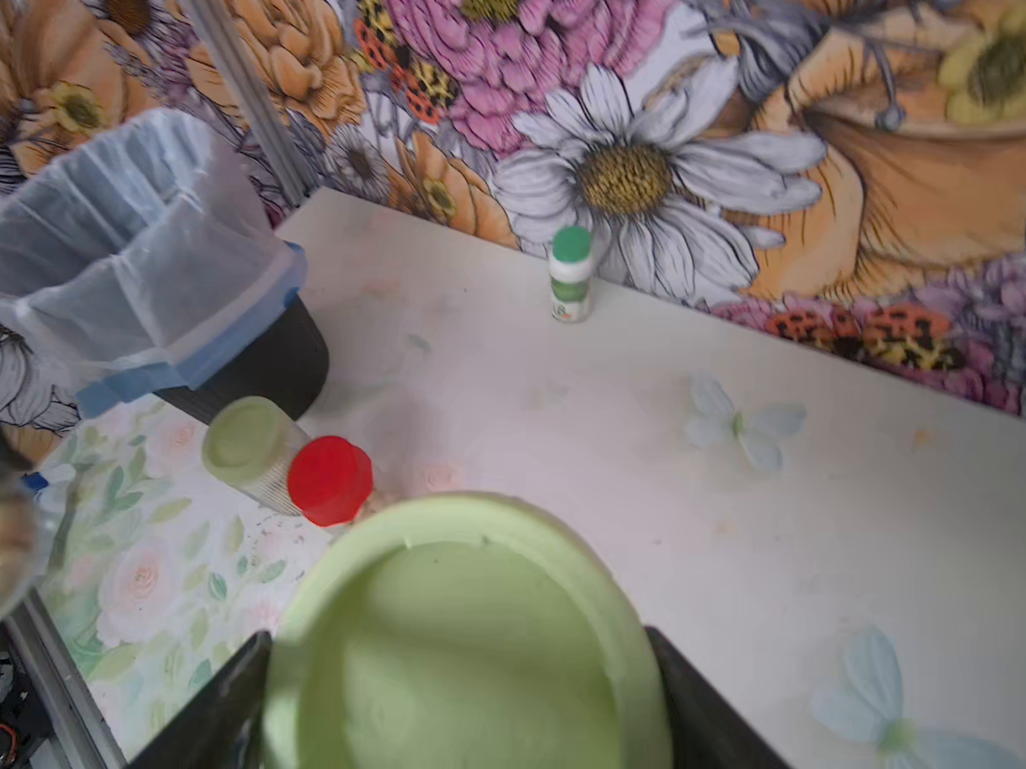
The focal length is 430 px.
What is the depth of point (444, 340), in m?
0.569
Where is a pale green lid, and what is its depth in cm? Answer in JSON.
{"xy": [243, 441], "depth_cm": 39.6}
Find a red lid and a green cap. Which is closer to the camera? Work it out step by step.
Red lid: pixel (329, 471), depth: about 36.5 cm
Green cap: pixel (573, 241), depth: about 46.2 cm
Depths: 36.5 < 46.2
Closer to the camera: red lid
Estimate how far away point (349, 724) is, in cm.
8.7
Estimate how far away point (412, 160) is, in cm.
63.1
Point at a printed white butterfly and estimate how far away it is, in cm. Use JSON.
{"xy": [723, 423], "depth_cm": 44.3}
